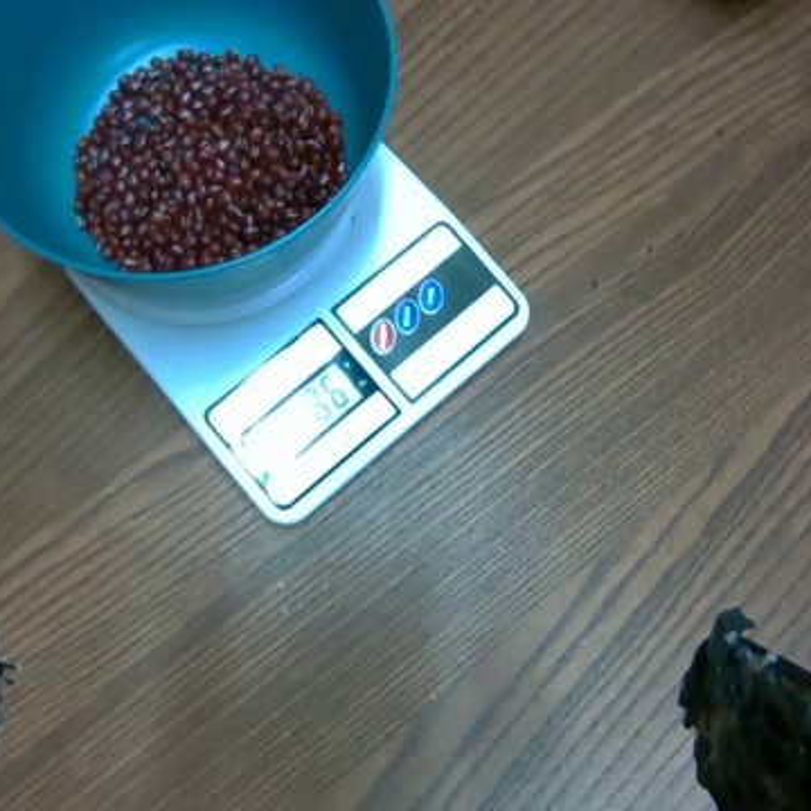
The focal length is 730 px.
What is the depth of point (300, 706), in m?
0.313
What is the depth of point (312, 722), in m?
0.312
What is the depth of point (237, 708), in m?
0.313
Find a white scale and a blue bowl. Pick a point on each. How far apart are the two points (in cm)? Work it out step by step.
White scale: pixel (307, 363), depth ~ 32.5 cm
Blue bowl: pixel (41, 55), depth ~ 30.6 cm
Gap across the image ~ 17.0 cm
Depth gap = 32.5 - 30.6 = 1.9 cm
Distance = sqrt(gap across the image**2 + depth gap**2) = sqrt(17.0**2 + 1.9**2) = 17.1 cm
